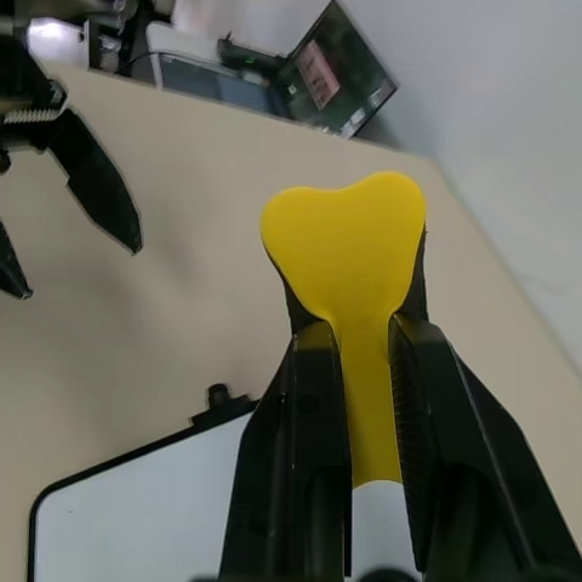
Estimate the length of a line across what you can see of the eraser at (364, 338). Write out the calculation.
True size: about 6.0 cm
Edge pixels: (338, 188), (389, 481)
Size in the image = sqrt((389 - 338)^2 + (481 - 188)^2) = 297 px
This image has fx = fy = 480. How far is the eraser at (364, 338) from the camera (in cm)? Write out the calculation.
Distance from the camera = focal length * true size / size in the image = 480 * 6.0 / 297 = 9.7 cm
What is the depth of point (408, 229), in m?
0.10
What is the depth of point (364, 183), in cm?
9.9
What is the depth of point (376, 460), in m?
0.10
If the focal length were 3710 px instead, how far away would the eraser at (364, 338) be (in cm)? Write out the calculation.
Distance from the camera = focal length * true size / size in the image = 3710 * 6.0 / 297 = 74.9 cm
